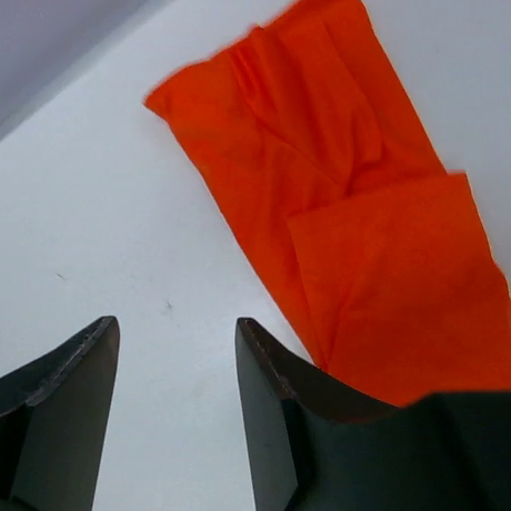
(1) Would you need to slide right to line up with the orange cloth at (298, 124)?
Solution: Yes.
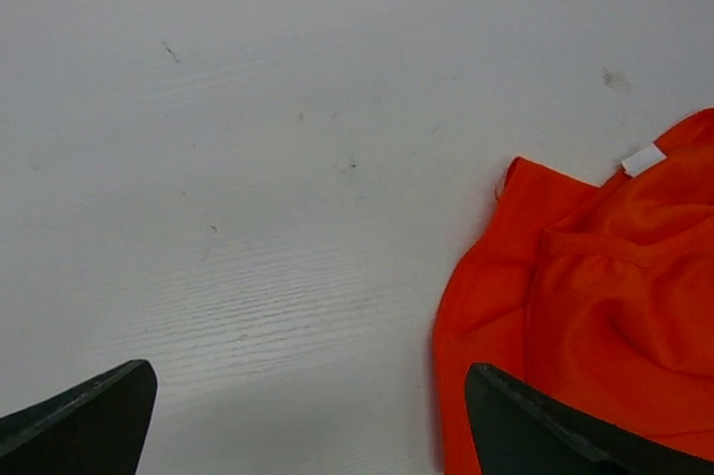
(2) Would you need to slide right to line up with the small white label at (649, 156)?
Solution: Yes.
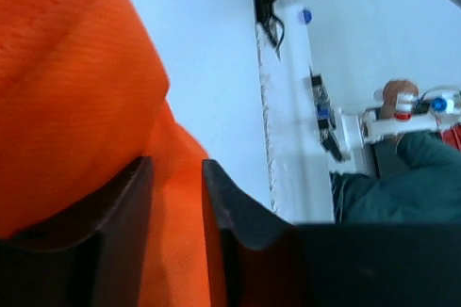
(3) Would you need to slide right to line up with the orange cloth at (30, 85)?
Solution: No.
